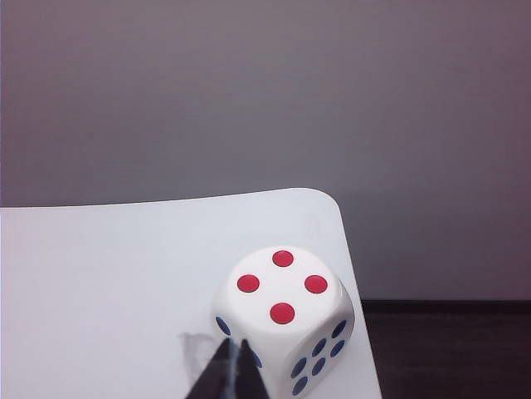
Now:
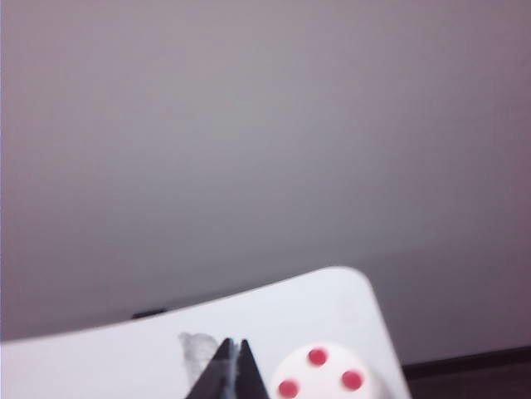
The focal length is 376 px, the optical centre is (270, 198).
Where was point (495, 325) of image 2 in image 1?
[438, 277]
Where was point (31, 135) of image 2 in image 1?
out of view
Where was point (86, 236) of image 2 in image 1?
[45, 113]
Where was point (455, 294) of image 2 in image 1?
[410, 242]
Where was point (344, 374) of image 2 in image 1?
[308, 278]
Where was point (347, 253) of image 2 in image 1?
[318, 184]
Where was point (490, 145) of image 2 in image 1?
[487, 99]
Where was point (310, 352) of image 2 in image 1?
[276, 253]
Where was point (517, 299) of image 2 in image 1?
[465, 257]
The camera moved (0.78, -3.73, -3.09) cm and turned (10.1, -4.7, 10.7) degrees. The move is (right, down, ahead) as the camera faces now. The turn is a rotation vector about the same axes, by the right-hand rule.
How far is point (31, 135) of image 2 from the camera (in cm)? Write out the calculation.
In image 1: out of view, so can't triangulate
Depth by eye ≈ 73.6 cm
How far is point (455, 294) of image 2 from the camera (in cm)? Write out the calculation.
In image 1: (410, 242)
Lens distortion: small
With the camera's turn undone = (410, 242) rotated by (-10.1, 4.7, -10.7) degrees = (464, 282)
Shift in y = 282 - 294 = -12 px
Pixels from centre = 282 - 198 = 84 px
Depth = (focal length × move down - pixels from centre × move ahead) / shift = (376 × (-3.73) - 84 × (-3.09)) / (-12) = (-1402.48 - (-259.56)) / (-12) = -1142.92 / (-12) = 95.2 cm
